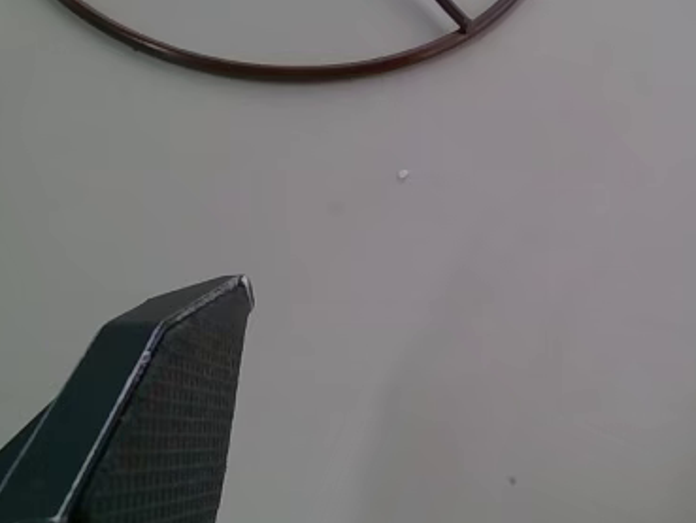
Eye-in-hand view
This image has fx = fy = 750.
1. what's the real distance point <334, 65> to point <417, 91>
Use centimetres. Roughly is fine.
2
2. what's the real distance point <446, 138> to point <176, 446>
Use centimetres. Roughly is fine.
12
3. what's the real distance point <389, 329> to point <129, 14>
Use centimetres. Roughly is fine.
10
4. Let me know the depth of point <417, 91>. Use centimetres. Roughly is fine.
19
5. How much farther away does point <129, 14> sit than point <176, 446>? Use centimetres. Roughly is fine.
11
